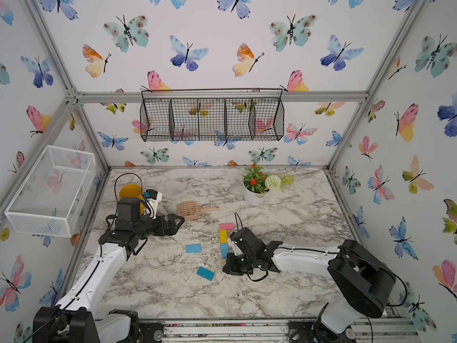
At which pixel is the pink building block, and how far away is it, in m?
(223, 227), 1.023 m
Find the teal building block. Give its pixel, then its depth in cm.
(209, 275), 88.0 cm
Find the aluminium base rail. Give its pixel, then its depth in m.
(188, 334), 0.767 m
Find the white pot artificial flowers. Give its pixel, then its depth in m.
(257, 184), 0.970 m
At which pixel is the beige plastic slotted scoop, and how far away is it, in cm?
(188, 210), 104.7 cm
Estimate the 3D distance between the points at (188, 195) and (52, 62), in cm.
72.2
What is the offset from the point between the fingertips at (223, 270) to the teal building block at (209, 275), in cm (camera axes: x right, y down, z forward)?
-5.1, 2.0, 0.4
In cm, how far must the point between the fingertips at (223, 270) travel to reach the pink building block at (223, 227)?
20.1
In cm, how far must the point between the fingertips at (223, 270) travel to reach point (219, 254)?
7.1
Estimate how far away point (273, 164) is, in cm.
126.5
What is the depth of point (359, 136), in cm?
104.9
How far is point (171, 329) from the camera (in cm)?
77.1
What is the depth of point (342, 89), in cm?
94.0
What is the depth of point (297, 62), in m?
0.874
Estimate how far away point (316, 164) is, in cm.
126.6
